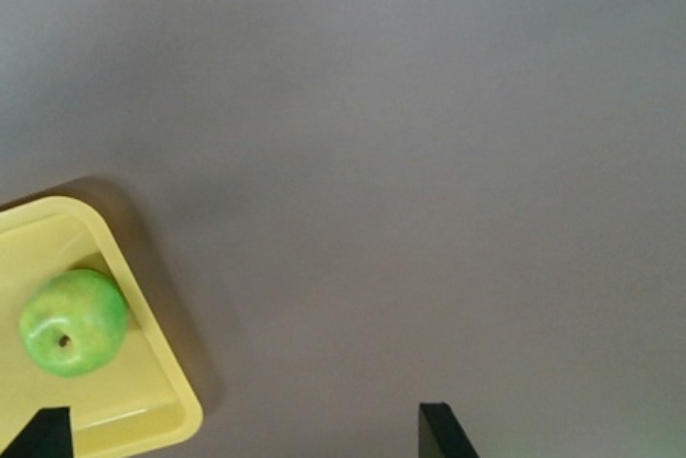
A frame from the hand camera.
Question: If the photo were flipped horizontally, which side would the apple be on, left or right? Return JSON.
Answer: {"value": "right"}

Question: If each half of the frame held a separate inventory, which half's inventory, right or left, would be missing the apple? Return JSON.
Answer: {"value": "right"}

